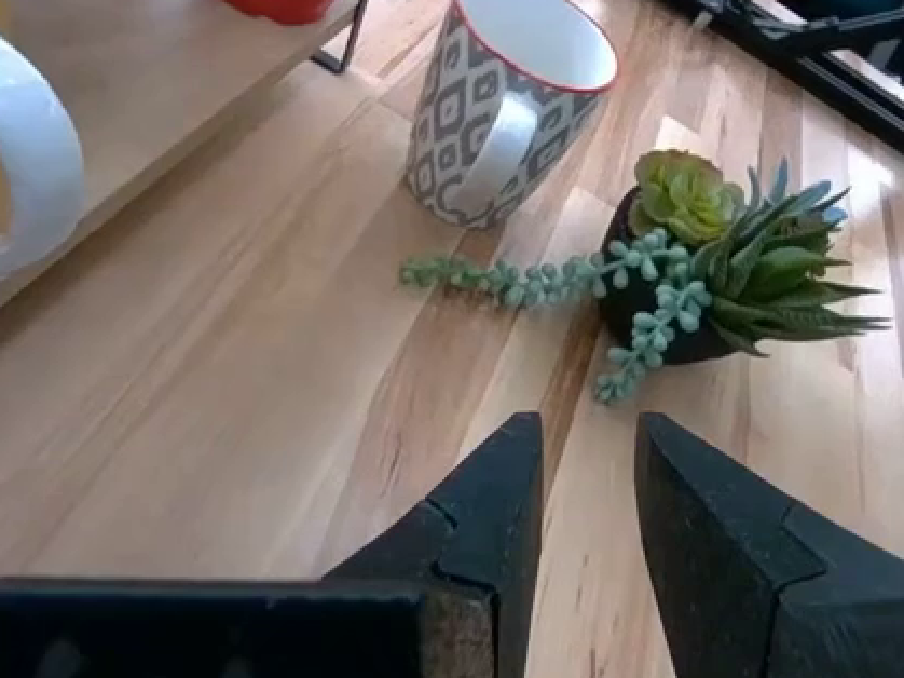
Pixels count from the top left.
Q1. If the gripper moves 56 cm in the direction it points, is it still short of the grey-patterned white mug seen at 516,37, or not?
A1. no

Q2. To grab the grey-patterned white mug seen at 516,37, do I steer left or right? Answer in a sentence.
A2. From the hand's current position, the grey-patterned white mug seen at 516,37 is to the left.

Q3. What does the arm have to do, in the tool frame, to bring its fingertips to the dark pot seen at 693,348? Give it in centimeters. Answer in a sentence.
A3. In the end effector's own frame, reaching the dark pot seen at 693,348 takes a move of 6.7 cm to the right, 7.2 cm down and 21.8 cm forward.

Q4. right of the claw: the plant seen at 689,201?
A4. yes

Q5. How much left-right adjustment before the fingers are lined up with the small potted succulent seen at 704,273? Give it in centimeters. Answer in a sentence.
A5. Lining my fingers up with the small potted succulent seen at 704,273 takes a sideways move of 6.8 cm to the right.

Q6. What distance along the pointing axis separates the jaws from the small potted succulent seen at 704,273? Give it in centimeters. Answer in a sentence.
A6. Along the tool axis, the small potted succulent seen at 704,273 sits beyond the tool tip by 21.5 cm.

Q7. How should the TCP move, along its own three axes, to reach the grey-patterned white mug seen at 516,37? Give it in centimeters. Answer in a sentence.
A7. Using the gripper's own axes, the move from the fingertips to the grey-patterned white mug seen at 516,37 is 2.0 cm to the left, 7.1 cm up and 28.4 cm forward.

